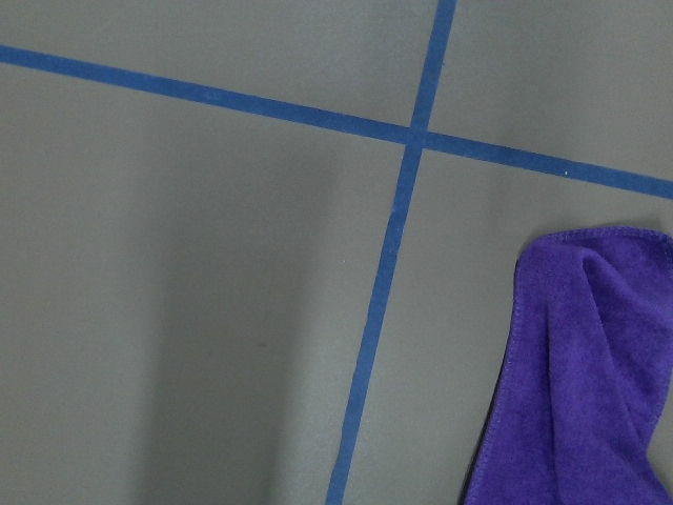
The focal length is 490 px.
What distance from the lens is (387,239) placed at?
285 millimetres

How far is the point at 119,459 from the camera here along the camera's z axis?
0.304 metres

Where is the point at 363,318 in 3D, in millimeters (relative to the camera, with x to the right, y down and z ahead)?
(15, 40, 289)

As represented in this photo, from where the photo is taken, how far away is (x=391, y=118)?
279mm

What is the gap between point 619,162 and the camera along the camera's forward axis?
0.904ft

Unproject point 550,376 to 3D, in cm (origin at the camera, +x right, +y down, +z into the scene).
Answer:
(11.8, 7.0, 27.0)

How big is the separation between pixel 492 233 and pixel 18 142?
0.287m

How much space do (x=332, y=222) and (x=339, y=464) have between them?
5.83 inches

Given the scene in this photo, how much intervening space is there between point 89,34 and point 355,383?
0.850 feet

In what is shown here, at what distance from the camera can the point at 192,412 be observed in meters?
0.299

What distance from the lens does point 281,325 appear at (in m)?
0.292

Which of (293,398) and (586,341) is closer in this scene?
(586,341)

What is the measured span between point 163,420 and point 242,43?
0.231 meters

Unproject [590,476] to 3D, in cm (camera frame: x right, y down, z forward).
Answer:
(14.0, 12.5, 26.9)

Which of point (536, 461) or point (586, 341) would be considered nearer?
point (586, 341)

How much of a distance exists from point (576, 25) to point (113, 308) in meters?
0.315

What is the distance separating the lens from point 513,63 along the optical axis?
27.3 centimetres

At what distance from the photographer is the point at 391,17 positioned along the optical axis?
274mm

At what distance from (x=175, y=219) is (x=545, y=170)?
21.7 centimetres

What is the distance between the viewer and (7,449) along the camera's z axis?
1.008 feet

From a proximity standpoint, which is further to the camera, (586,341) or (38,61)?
(38,61)
